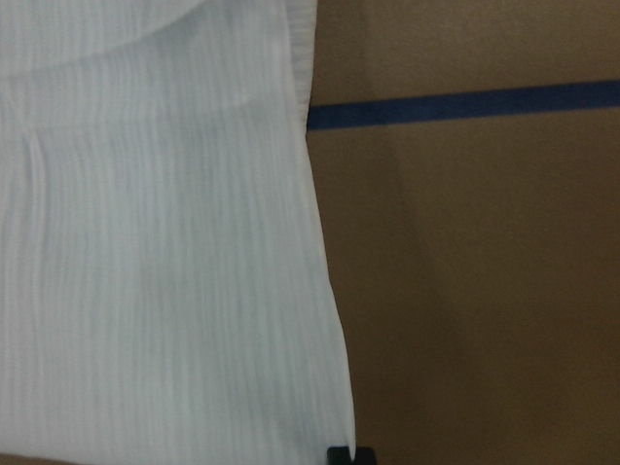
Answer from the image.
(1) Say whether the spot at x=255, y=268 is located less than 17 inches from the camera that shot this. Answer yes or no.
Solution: Yes
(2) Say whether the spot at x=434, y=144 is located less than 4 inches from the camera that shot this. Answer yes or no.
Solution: No
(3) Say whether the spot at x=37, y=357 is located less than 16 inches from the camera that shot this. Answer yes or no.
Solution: Yes
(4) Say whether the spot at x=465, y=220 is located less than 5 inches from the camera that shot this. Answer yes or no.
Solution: No
